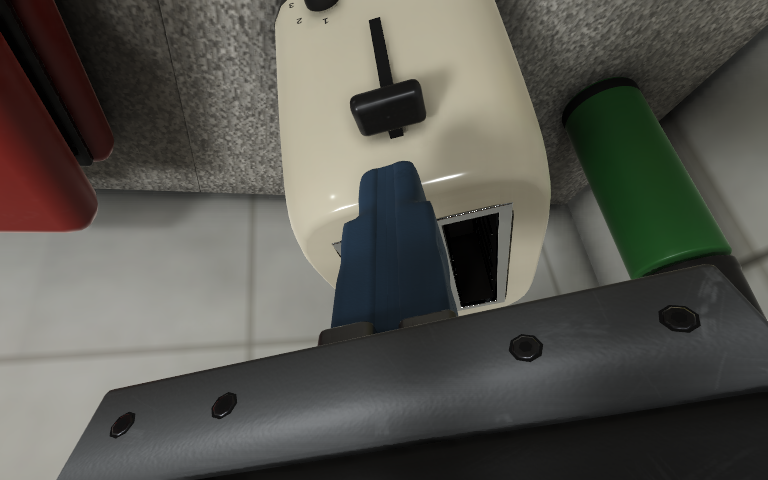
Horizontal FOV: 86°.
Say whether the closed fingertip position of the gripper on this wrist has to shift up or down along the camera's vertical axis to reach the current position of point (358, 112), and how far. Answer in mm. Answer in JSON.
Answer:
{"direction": "up", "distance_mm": 39}

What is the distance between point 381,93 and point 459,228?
0.749 feet

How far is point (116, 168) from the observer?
0.43 m

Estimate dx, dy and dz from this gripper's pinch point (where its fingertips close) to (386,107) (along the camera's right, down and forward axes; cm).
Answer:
(-0.3, -4.1, 3.4)

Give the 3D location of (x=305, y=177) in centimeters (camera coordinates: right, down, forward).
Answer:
(-4.2, -3.3, 22.1)

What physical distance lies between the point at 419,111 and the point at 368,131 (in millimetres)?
26

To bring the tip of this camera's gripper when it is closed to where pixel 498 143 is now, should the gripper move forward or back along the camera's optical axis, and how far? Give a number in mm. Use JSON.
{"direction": "forward", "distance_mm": 49}

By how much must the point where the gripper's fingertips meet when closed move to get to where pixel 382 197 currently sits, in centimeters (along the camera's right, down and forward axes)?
(-0.4, 0.6, -2.2)

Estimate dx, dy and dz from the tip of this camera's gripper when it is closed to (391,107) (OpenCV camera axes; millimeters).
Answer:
(0, -41, 35)

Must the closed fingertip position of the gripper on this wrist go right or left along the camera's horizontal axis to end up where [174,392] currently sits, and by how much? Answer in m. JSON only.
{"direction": "left", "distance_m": 0.042}

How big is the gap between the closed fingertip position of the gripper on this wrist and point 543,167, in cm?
10.3

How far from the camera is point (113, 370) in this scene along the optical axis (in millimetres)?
388

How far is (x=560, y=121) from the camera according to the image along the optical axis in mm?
460

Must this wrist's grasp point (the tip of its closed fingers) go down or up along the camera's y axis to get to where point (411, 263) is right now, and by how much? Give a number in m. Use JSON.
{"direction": "down", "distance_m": 0.025}

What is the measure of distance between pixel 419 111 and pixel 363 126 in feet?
0.09

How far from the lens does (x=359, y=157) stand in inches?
8.37

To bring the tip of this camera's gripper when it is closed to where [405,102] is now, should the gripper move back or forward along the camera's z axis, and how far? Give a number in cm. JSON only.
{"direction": "forward", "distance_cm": 3.3}

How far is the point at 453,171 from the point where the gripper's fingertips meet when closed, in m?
0.06

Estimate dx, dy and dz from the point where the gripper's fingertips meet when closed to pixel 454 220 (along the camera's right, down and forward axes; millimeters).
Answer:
(36, 8, 78)

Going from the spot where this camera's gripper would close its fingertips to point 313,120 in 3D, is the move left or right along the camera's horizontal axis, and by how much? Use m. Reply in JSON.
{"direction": "left", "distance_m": 0.043}
